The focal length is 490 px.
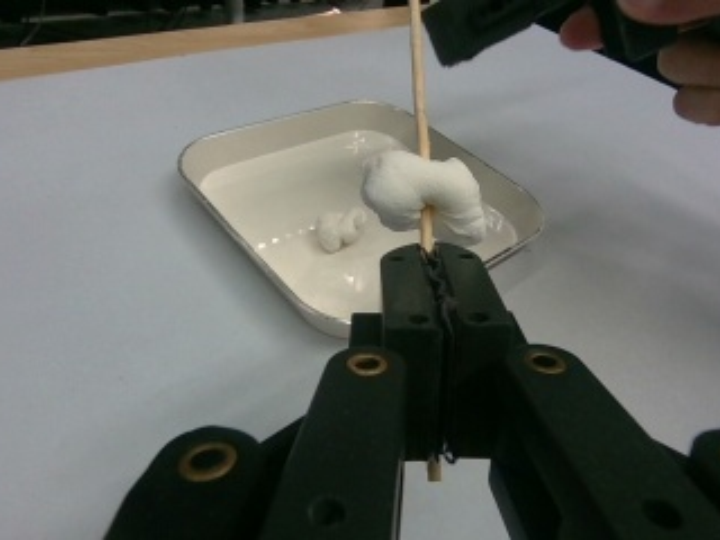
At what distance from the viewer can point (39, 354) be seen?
0.184m

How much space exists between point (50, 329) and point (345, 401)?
0.173 metres

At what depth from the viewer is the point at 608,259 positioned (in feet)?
0.868

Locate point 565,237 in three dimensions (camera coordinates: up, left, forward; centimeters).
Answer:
(1.9, -11.8, 27.4)

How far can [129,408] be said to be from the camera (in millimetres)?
173

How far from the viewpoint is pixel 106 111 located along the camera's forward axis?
1.005ft

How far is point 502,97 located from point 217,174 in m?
0.252

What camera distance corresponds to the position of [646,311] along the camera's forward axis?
23.8 centimetres

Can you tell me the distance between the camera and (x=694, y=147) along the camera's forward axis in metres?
0.382

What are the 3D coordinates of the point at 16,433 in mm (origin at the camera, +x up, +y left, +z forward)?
(-53, 111, 163)

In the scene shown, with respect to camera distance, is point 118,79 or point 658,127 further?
point 658,127

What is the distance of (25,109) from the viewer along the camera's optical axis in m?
0.297

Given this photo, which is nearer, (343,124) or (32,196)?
(32,196)

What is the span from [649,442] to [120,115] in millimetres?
328

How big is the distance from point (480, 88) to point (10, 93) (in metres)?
0.333

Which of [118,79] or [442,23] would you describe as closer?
[442,23]

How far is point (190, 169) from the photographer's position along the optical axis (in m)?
0.252
